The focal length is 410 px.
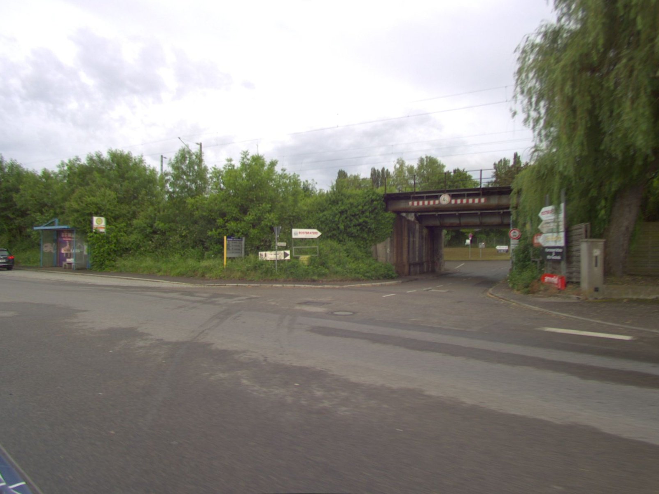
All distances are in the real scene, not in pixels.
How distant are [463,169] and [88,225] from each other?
194ft

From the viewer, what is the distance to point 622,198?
1359 centimetres

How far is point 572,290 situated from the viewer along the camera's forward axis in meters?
13.5

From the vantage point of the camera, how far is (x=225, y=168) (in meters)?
23.7

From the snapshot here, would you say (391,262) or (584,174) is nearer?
(584,174)

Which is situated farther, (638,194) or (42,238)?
(42,238)

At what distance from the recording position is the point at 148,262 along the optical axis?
2440cm

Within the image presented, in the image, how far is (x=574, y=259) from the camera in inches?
549

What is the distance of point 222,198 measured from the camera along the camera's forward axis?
2143cm

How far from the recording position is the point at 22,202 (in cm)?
3307

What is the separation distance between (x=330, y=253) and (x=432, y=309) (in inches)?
491

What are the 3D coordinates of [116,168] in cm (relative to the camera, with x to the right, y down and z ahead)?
(-1699, -609, 3194)

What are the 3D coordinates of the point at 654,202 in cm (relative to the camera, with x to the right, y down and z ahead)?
(1126, -151, 1483)

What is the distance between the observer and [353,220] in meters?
27.0

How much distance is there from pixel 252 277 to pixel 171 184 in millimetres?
8239

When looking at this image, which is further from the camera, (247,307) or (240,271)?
(240,271)

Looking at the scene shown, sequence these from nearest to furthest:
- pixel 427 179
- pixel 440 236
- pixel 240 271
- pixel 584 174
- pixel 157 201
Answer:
pixel 584 174
pixel 240 271
pixel 157 201
pixel 440 236
pixel 427 179

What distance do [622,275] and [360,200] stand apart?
15682 millimetres

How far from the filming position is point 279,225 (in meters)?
23.7

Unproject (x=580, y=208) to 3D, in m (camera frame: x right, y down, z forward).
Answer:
(8.35, -1.25, 14.17)

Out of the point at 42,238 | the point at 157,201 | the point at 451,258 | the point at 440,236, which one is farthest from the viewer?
the point at 451,258

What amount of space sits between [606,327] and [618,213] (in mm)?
7532

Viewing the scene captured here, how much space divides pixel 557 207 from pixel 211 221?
19100 millimetres
